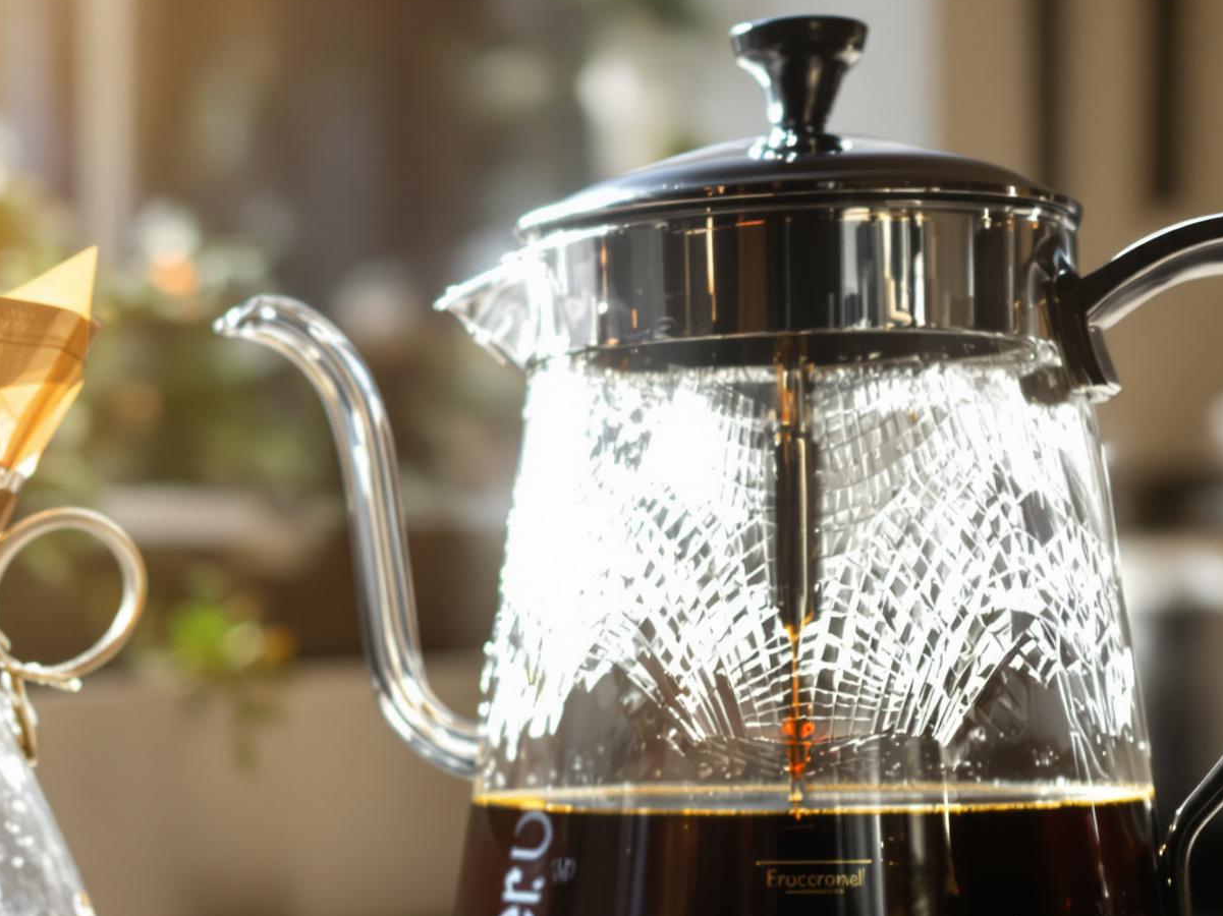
- Report the longest visible dimension of the chrome kettle lid. Tell me briefly.
- The longest side of the chrome kettle lid is approximately 4 inches.
